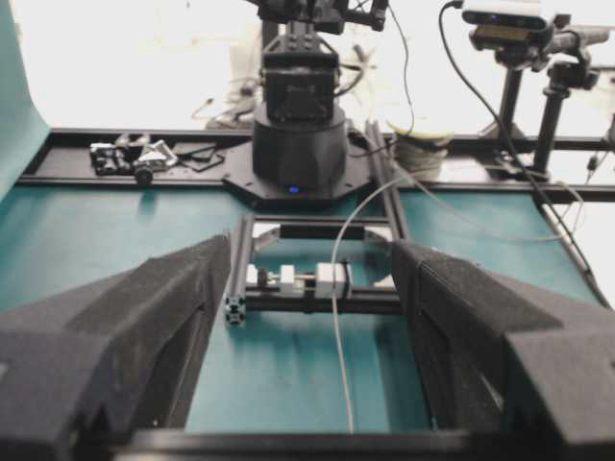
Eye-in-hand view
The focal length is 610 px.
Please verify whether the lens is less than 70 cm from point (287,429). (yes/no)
yes
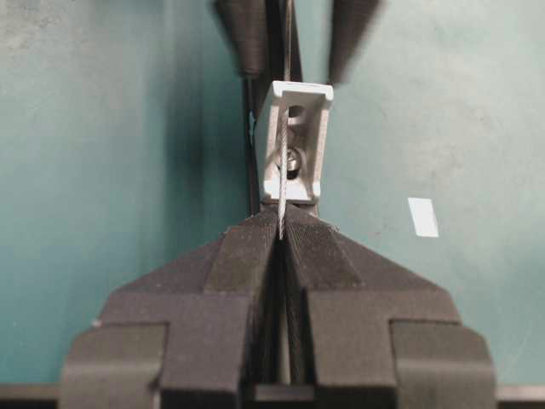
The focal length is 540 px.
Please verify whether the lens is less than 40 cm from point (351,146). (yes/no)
yes
